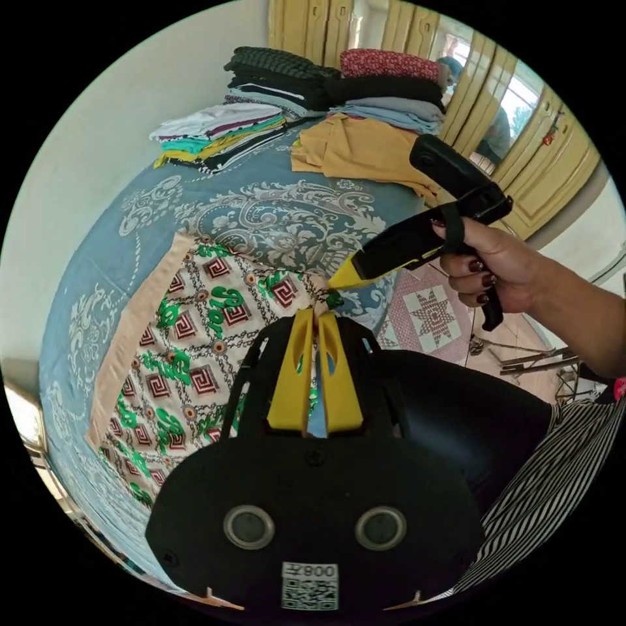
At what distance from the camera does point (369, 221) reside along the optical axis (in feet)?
1.348

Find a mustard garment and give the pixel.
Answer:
(358,150)

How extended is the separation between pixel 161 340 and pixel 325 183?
56.2 centimetres

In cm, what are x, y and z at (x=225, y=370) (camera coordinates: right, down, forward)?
(-14.3, 8.1, 26.4)

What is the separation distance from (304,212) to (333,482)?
47.7 cm

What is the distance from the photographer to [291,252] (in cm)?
36.8

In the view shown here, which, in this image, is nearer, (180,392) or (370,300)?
(180,392)

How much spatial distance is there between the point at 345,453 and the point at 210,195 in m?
0.624

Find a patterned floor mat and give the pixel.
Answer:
(431, 313)

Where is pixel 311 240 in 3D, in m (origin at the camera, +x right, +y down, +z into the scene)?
(-0.009, -0.171, 0.379)

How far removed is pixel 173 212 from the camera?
0.383 metres

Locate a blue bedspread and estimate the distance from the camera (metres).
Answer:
(260, 196), 0.413 metres

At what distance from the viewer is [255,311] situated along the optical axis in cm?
30.2

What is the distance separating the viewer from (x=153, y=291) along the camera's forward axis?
296 millimetres

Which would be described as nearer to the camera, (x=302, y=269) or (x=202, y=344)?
(x=202, y=344)

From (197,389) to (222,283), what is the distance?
19.1 cm

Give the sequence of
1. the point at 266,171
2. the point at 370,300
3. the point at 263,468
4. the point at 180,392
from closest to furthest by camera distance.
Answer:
the point at 263,468
the point at 180,392
the point at 370,300
the point at 266,171

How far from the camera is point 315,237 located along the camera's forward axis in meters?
0.384

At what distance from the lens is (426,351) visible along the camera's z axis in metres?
1.104

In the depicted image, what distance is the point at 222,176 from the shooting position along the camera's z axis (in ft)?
1.427
